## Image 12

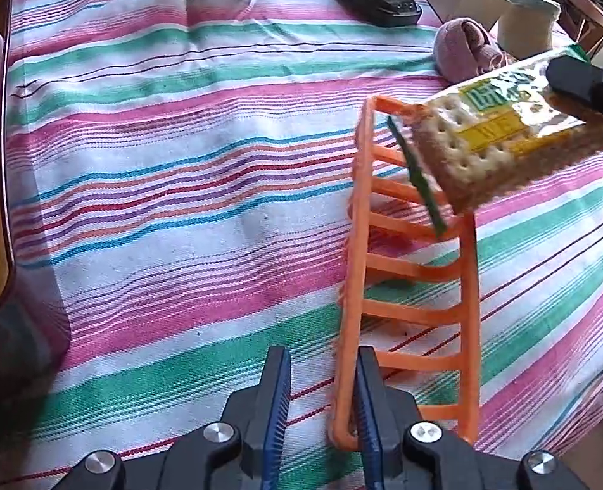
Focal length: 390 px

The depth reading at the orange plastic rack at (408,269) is 14.1 cm.
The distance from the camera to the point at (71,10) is 18.3 cm.
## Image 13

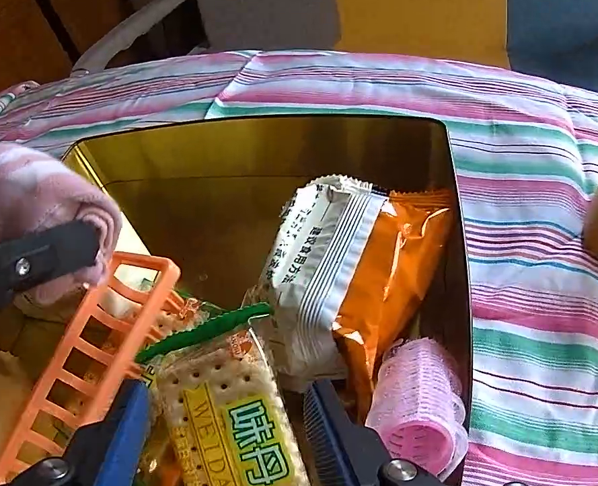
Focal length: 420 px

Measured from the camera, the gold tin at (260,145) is 26.0 cm away.
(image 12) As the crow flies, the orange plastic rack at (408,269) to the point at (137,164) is 11.3 cm.
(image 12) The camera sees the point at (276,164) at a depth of 16.0 cm.
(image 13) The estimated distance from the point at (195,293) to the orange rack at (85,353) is 7.9 cm.
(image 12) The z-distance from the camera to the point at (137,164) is 14.4 cm.
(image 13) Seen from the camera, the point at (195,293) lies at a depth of 23.1 cm.
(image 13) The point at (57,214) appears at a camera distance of 13.6 cm.
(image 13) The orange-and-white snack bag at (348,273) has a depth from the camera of 15.1 cm.
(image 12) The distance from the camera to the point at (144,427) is 10.2 cm.
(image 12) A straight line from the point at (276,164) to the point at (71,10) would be 18.1 cm long.
